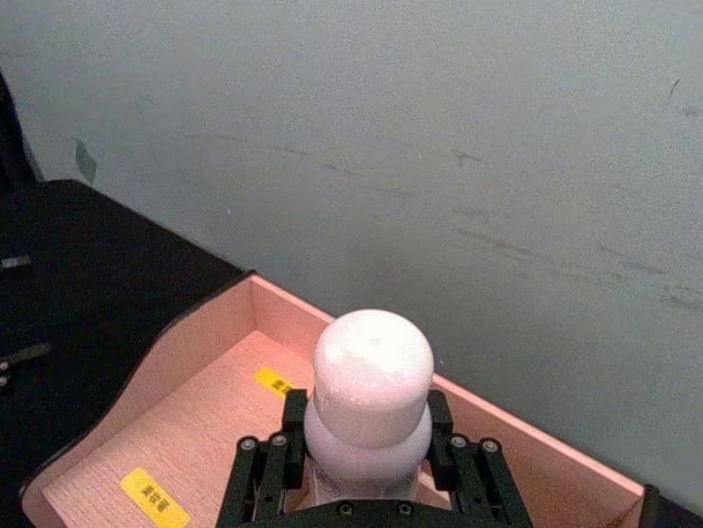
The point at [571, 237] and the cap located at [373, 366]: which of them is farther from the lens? the point at [571, 237]
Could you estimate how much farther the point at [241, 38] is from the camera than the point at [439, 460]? about 25.8 centimeters
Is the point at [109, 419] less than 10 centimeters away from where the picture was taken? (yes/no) no
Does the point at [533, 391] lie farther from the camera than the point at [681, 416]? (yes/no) yes
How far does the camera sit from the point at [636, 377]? about 32.7 centimeters
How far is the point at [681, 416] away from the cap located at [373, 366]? about 31.4 centimeters
